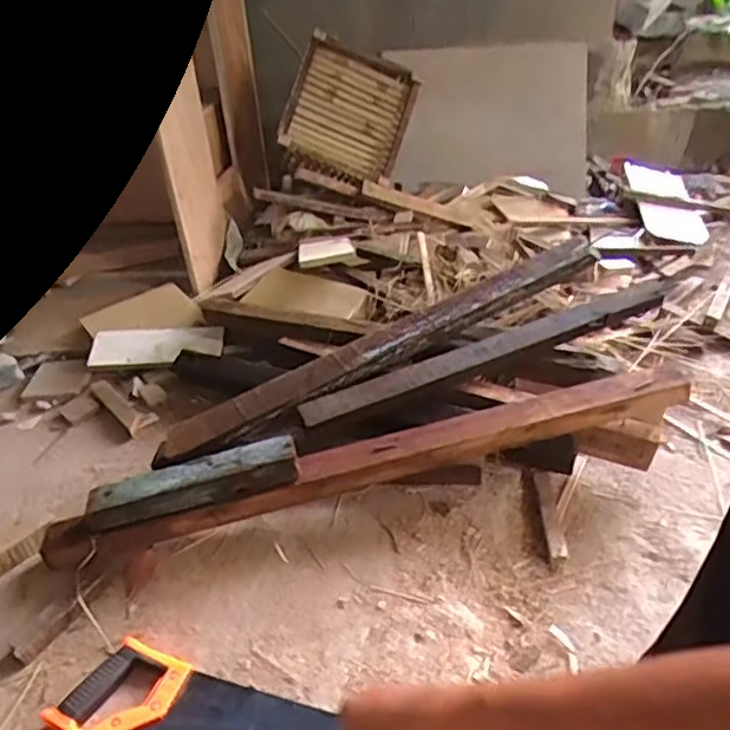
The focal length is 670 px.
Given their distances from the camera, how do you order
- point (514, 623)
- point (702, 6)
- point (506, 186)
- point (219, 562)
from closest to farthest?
point (514, 623) → point (219, 562) → point (506, 186) → point (702, 6)

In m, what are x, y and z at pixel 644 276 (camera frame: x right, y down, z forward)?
(0.644, -0.203, 1.536)

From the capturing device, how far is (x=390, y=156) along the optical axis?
174.5cm

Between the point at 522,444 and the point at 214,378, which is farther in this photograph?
the point at 214,378

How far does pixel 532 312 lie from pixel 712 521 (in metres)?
0.504

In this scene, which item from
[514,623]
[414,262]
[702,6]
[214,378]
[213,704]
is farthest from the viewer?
[702,6]

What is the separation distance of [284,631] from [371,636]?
0.365 ft

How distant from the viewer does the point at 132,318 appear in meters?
1.414

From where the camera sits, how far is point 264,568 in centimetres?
93.9

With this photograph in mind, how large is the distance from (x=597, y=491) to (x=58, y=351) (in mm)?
1080

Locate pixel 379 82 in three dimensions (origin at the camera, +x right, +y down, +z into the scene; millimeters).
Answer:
(38, -733, 1729)

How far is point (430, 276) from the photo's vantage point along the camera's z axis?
136.3cm

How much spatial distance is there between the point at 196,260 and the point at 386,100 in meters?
0.664

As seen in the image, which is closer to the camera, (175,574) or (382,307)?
(175,574)

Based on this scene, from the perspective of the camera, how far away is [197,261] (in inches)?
60.74

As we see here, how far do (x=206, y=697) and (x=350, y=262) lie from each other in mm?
904

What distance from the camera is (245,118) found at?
188.0cm

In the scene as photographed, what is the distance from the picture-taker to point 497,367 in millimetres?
1156

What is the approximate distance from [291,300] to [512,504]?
667 millimetres

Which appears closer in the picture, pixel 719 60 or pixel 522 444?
pixel 522 444

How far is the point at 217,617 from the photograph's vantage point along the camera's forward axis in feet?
2.870

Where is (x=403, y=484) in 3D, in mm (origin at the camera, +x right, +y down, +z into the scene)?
(60, 186, 1037)

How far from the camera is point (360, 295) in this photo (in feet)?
4.493
